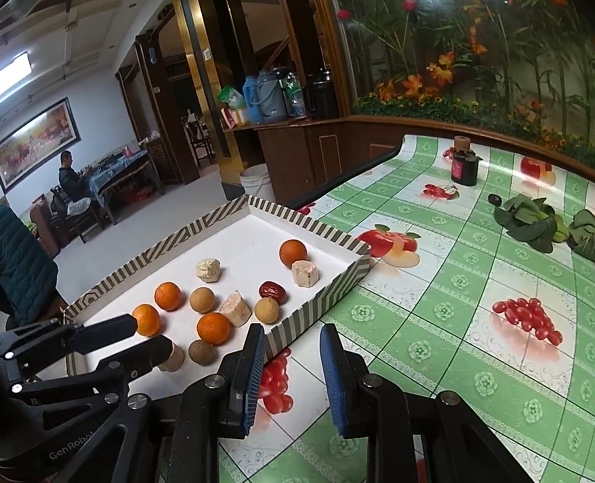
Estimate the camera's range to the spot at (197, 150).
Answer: Around 413.2 cm
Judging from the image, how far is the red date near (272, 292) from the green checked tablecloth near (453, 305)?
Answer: Around 18.4 cm
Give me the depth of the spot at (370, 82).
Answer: Around 121.8 cm
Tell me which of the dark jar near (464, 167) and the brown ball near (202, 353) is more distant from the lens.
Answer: The dark jar
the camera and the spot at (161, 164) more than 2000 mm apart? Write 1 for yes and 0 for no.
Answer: 1
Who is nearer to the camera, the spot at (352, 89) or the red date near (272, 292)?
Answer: The red date near (272, 292)
